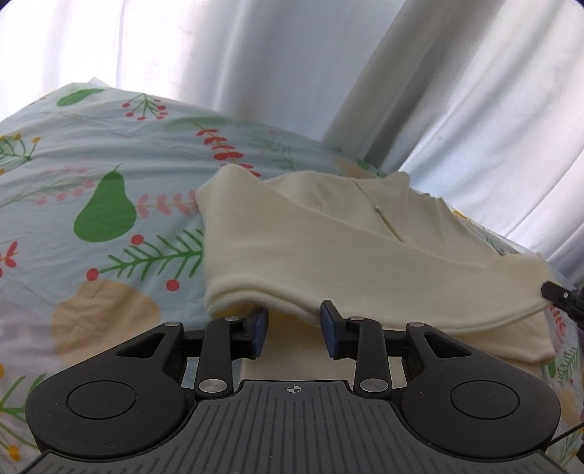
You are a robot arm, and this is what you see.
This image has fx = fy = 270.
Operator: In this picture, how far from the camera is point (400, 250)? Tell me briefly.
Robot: Depth: 21.5 centimeters.
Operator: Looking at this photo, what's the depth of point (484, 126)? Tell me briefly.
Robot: Approximately 33.4 centimeters.
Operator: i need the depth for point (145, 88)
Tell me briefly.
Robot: Depth: 35.9 centimeters.
